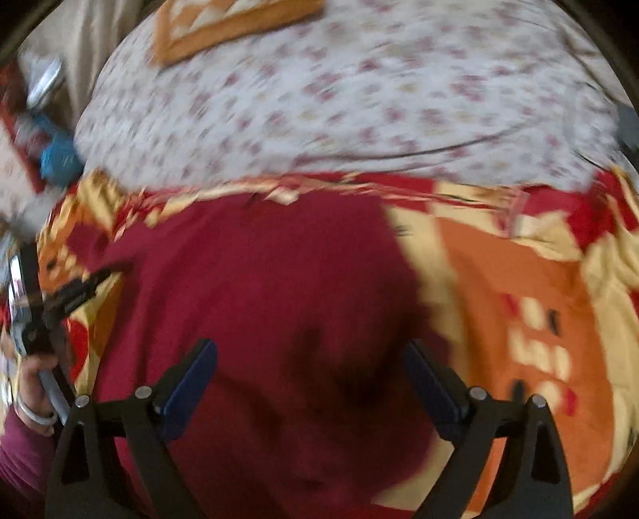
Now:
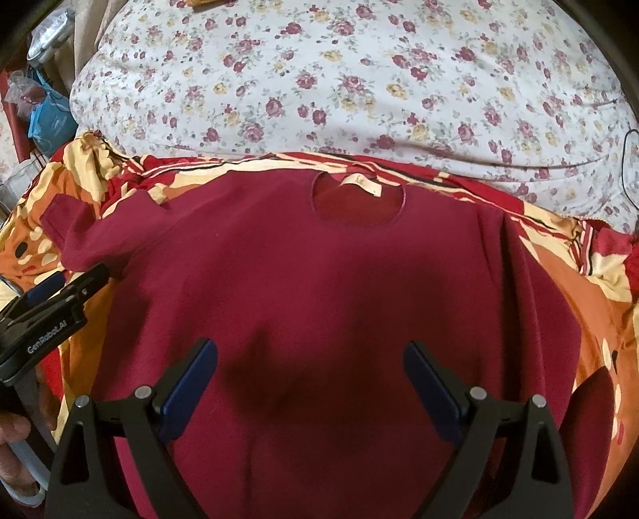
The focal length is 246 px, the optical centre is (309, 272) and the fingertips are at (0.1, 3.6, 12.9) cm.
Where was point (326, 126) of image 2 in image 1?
[261, 155]
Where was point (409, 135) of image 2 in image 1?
[320, 149]
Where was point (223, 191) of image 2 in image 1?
[191, 214]
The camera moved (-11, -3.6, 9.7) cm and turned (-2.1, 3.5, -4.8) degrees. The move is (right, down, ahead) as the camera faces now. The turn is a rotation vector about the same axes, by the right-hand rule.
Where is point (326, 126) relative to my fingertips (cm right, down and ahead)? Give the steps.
In image 1: (261, 155)
Lens distortion: too large to triangulate
Depth by eye ≈ 27.5 cm
Right of the camera ≈ 2.2 cm
Down from the camera ≈ -18.9 cm
From the fingertips = (right, down, depth) - fingertips = (2.2, -18.9, 27.5) - (0.1, 3.6, 12.9) = (2.1, -22.5, 14.6) cm
If I closed now, would that point be between the fingertips? no
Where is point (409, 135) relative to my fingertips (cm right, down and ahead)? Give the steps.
In image 1: (320, 149)
Lens distortion: too large to triangulate
Depth by eye ≈ 25.0 cm
Right of the camera ≈ 12.4 cm
Down from the camera ≈ -17.0 cm
From the fingertips = (right, down, depth) - fingertips = (12.4, -17.0, 25.0) - (0.1, 3.6, 12.9) = (12.3, -20.6, 12.1) cm
If I closed now, would that point be between the fingertips? no
